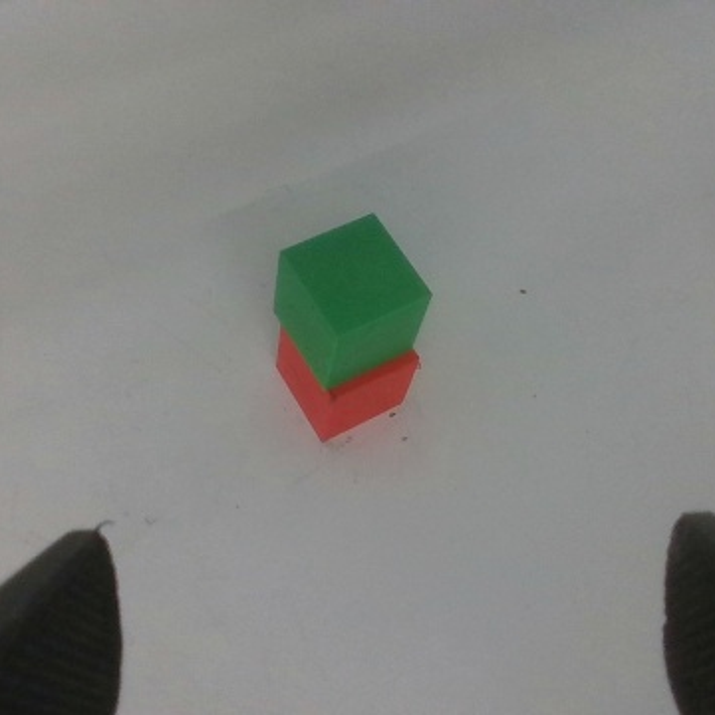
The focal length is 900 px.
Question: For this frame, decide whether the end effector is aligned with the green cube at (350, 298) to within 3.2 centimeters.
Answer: no

